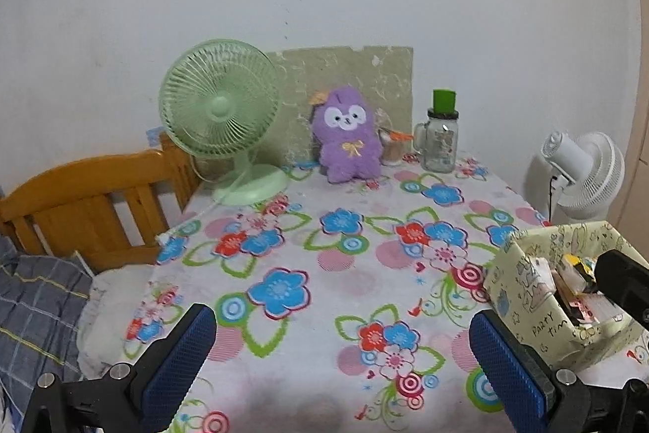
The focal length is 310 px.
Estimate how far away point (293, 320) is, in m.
0.352
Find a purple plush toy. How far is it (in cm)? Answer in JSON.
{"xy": [348, 135], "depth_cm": 62.7}
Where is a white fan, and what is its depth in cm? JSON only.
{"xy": [581, 175], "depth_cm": 68.9}
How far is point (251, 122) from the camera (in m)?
0.492
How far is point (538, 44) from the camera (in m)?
0.658
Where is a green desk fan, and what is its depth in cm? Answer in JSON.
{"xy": [220, 116], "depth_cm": 45.3}
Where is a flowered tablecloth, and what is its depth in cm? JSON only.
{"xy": [317, 295], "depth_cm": 38.5}
